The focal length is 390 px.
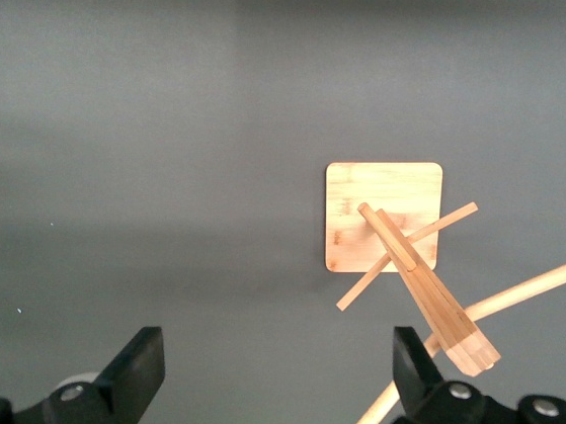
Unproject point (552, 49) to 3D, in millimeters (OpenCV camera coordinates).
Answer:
(364, -220, 506)

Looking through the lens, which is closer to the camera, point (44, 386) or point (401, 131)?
point (401, 131)

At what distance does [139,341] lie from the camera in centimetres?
13.8

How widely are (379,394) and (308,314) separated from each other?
0.595ft

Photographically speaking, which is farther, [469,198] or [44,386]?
[44,386]

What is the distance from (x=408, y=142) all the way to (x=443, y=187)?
8.5 cm

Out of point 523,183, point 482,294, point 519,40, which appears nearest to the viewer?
point 519,40

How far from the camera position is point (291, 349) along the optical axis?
624 mm

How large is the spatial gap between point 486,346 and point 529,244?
1.360 feet

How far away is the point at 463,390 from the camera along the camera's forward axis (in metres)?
0.103

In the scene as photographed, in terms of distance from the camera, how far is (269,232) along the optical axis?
58.4 centimetres

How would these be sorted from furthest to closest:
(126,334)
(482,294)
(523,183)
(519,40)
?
(126,334) > (482,294) > (523,183) > (519,40)

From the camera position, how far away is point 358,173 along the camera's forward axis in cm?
54.8

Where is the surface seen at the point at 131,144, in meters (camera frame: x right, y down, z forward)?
(-0.218, -0.098, 0.566)

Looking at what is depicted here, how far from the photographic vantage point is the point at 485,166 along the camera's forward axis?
0.545 meters

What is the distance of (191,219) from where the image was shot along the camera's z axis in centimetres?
58.6

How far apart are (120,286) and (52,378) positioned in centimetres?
20.8

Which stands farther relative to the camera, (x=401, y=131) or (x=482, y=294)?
(x=482, y=294)

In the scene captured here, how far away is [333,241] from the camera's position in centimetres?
57.2

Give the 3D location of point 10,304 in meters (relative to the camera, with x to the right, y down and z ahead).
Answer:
(-0.429, 0.145, 0.631)

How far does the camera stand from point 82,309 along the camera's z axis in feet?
2.057

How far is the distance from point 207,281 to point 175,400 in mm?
217

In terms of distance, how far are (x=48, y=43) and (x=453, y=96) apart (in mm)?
564
